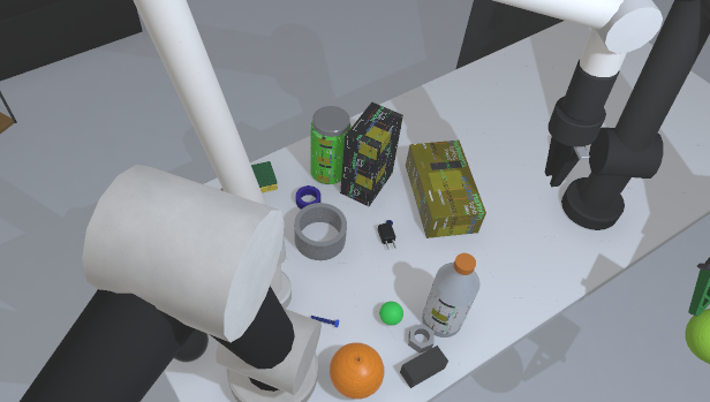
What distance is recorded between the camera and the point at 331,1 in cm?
265.3

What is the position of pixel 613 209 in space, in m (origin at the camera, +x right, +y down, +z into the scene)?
(0.478, 0.016, 1.152)

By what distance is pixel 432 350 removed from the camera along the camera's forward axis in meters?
0.95

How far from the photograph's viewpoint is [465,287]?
0.89m

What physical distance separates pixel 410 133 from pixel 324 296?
1.422 feet

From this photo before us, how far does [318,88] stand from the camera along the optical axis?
231.2cm

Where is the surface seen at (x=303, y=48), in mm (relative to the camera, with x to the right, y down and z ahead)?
(-211, -616, 2448)

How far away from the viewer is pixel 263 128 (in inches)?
85.21

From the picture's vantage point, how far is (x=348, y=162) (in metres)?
1.09

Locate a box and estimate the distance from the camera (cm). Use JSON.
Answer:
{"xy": [444, 189], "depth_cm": 111.5}

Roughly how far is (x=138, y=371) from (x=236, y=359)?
1.202 ft

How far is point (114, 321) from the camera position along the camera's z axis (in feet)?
1.43

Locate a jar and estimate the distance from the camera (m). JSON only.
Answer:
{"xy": [329, 144], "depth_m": 1.089}

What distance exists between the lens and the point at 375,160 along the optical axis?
1.05 m

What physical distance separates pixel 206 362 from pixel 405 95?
73.1 cm
